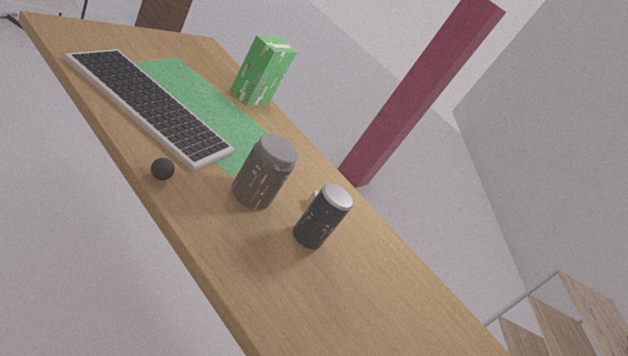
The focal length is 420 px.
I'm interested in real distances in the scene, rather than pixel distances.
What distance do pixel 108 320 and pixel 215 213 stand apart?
0.890m

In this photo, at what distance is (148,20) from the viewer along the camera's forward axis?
263.0 centimetres

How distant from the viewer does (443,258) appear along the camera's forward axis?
2752 millimetres

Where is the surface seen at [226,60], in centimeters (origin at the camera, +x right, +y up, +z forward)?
(-25.5, 34.1, 122.4)

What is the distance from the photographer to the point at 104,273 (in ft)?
4.867

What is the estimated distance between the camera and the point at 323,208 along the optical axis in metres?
0.751

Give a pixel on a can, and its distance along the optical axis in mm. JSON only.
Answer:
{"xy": [322, 216], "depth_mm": 757}

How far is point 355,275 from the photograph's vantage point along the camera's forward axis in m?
0.821

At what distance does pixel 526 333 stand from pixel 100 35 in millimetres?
1813

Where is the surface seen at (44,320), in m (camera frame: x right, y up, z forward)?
(-0.816, -0.430, 1.277)

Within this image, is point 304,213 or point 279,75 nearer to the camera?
point 304,213

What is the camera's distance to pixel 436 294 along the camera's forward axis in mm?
915

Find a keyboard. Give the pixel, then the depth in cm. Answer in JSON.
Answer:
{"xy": [151, 107], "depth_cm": 84.9}

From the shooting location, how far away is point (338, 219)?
0.761 metres

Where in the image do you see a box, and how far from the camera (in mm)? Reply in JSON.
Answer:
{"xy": [262, 70], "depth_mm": 1033}

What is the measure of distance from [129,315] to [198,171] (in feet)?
2.862

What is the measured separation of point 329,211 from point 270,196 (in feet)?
0.394

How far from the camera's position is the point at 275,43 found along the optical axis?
104.6 cm

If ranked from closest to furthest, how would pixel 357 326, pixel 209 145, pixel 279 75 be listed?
pixel 357 326 → pixel 209 145 → pixel 279 75

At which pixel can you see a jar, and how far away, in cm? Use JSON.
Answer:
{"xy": [264, 171], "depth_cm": 75.0}

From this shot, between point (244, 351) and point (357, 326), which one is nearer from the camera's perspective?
point (244, 351)
